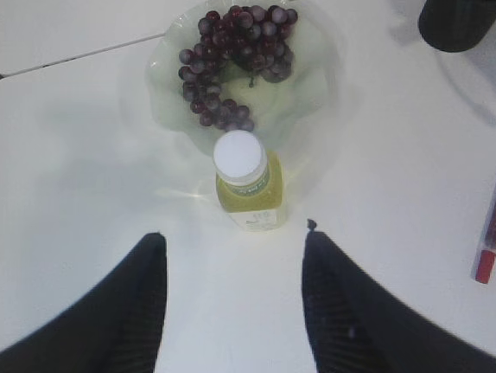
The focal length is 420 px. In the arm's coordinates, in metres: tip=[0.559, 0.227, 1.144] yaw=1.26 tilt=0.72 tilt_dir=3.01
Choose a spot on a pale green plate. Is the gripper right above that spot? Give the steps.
Pale green plate: at (165, 88)
Spot straight below the gripper: (280, 292)
Gap right in the picture: about -0.136 m
Gap up in the picture: about 0.244 m
Picture right, in the arm's axes = (cos(yaw), sin(yaw)) = (cos(1.26), sin(1.26)) = (0.306, 0.952)
Picture up, in the arm's axes = (-sin(yaw), cos(yaw)) = (-0.952, 0.306)
Move = gap right * picture right + gap up * picture up = -0.136 * (0.306, 0.952) + 0.244 * (-0.952, 0.306) = (-0.274, -0.055) m
New position = tip + move = (0.559, 0.227) + (-0.274, -0.055) = (0.285, 0.172) m
Length of the move = sqrt((-0.274)^2 + (-0.055)^2) = 0.279 m
Lined up (within 0.02 m)? 0.279 >= 0.02, so no
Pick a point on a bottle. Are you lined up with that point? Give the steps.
Bottle: at (245, 185)
Spot straight below the gripper: (280, 292)
Gap right in the picture: about -0.018 m
Gap up in the picture: about 0.076 m
Picture right, in the arm's axes = (cos(yaw), sin(yaw)) = (cos(1.26), sin(1.26)) = (0.306, 0.952)
Picture up, in the arm's axes = (-sin(yaw), cos(yaw)) = (-0.952, 0.306)
Move = gap right * picture right + gap up * picture up = -0.018 * (0.306, 0.952) + 0.076 * (-0.952, 0.306) = (-0.078, 0.006) m
New position = tip + move = (0.559, 0.227) + (-0.078, 0.006) = (0.481, 0.233) m
Length of the move = sqrt((-0.078)^2 + 0.006^2) = 0.078 m
Lined up (within 0.02 m)? 0.078 >= 0.02, so no
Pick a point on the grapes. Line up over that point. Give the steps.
Grapes: at (234, 54)
Spot straight below the gripper: (280, 292)
Gap right in the picture: about -0.045 m
Gap up in the picture: about 0.273 m
Picture right, in the arm's axes = (cos(yaw), sin(yaw)) = (cos(1.26), sin(1.26)) = (0.306, 0.952)
Picture up, in the arm's axes = (-sin(yaw), cos(yaw)) = (-0.952, 0.306)
Move = gap right * picture right + gap up * picture up = -0.045 * (0.306, 0.952) + 0.273 * (-0.952, 0.306) = (-0.274, 0.041) m
New position = tip + move = (0.559, 0.227) + (-0.274, 0.041) = (0.285, 0.268) m
Length of the move = sqrt((-0.274)^2 + 0.041^2) = 0.277 m
Lined up to begin with (within 0.02 m)? 0.277 >= 0.02, so no
